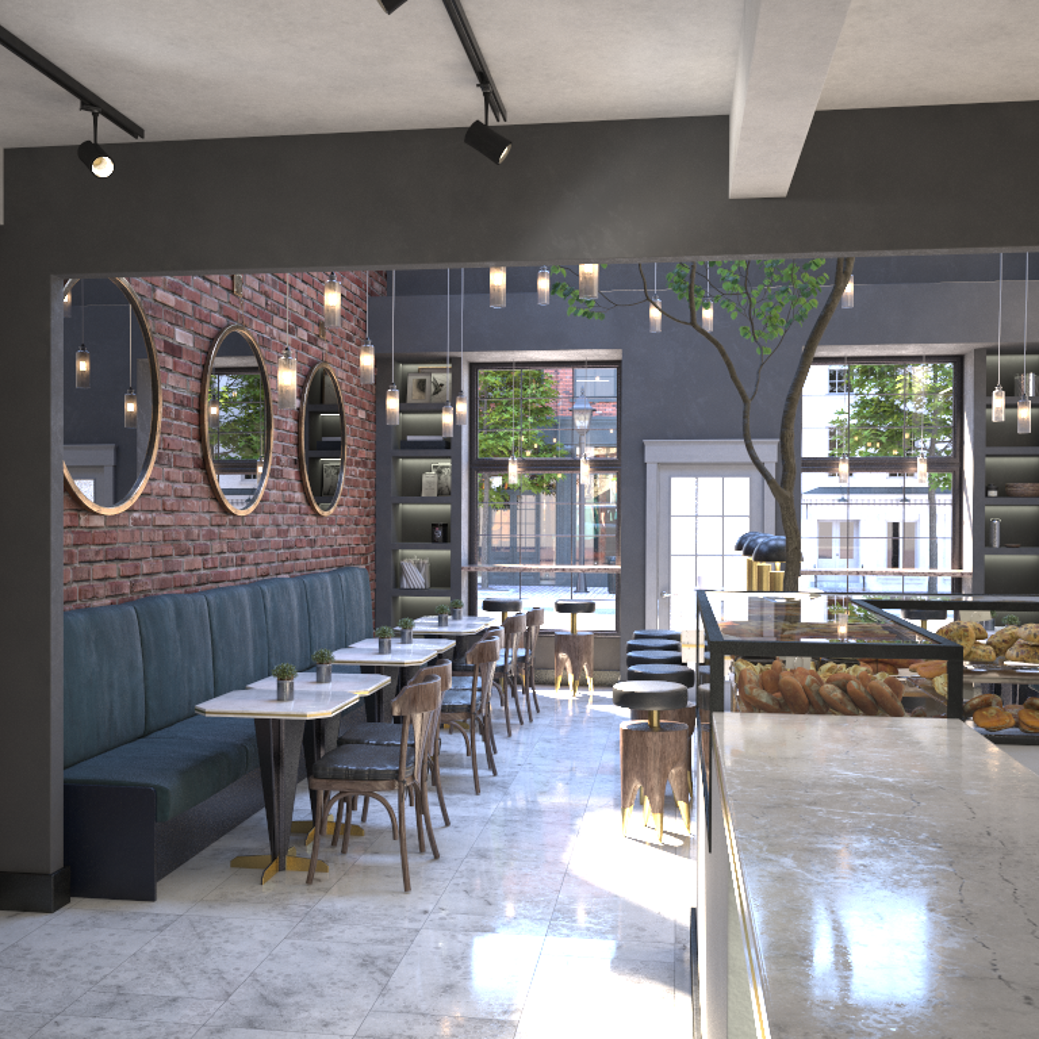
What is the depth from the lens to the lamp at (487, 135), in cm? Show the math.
Opposite edges: (489, 95), (465, 144)
Real size parallel to the image plane ≈ 17.8 cm
Size in pixels = sqrt((489 - 465)^2 + (144 - 95)^2) = 55 px
Focal length ≈ 1200 px
Distance = focal length * real size / size in pixels = 1200 * 17.8 / 55 = 388.4 cm
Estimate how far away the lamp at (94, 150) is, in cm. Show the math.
Opposite edges: (89, 111), (107, 177)
Real size parallel to the image plane ≈ 23.7 cm
Size in pixels = sqrt((107 - 89)^2 + (177 - 111)^2) = 68 px
Distance = focal length * real size / size in pixels = 1200 * 23.7 / 68 = 418.2 cm
